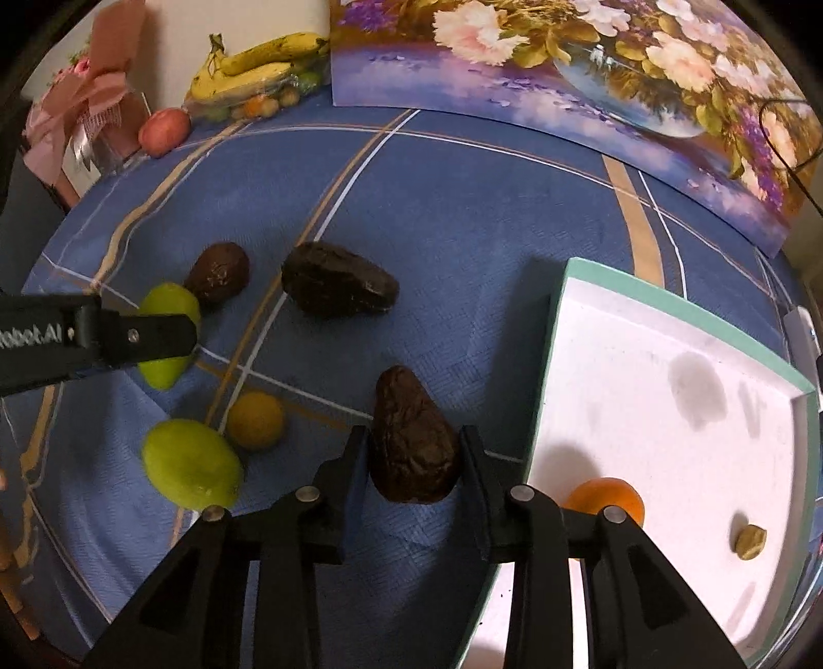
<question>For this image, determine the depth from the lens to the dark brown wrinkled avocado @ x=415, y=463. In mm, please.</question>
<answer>101 mm</answer>
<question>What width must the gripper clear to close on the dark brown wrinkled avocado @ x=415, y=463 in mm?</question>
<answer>30 mm</answer>
